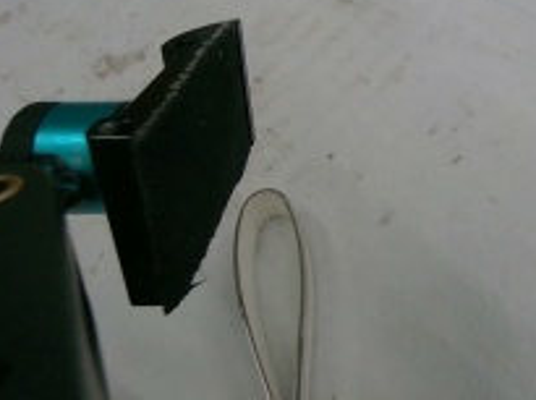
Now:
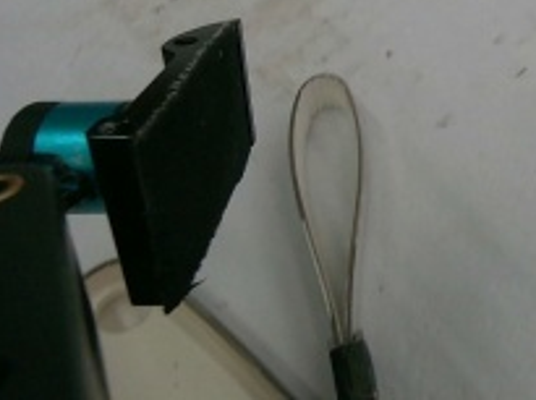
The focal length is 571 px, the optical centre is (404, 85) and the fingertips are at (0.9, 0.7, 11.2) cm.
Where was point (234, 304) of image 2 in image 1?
out of view
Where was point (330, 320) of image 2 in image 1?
out of view
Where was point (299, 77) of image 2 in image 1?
[245, 190]
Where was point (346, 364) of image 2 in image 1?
out of view
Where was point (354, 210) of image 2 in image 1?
[299, 311]
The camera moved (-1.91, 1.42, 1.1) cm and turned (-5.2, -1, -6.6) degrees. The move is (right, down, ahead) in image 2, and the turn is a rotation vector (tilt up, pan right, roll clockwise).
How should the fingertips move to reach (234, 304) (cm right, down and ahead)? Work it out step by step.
Same point in image 1: out of view, so can't triangulate
Depth ≈ 14.8 cm
Right of the camera = (x - centre x) * depth / focal length = (234 - 404) * 14.8 / 571 = -4.4 cm
Down from the camera = (y - centre y) * depth / focal length = (304 - 85) * 14.8 / 571 = 5.7 cm
From the fingertips = (right, down, depth) - fingertips = (-4.4, 5.7, 14.8) - (0.9, 0.7, 11.2) = (-5.3, 5.0, 3.6) cm
Is that point where the fingertips would close? no
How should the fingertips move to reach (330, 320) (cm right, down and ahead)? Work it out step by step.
Same point in image 1: out of view, so can't triangulate
Depth ≈ 14.6 cm
Right of the camera = (x - centre x) * depth / focal length = (330 - 404) * 14.6 / 571 = -1.9 cm
Down from the camera = (y - centre y) * depth / focal length = (320 - 85) * 14.6 / 571 = 6.0 cm
From the fingertips = (right, down, depth) - fingertips = (-1.9, 6.0, 14.6) - (0.9, 0.7, 11.2) = (-2.8, 5.3, 3.4) cm
Is that point where the fingertips would close? no
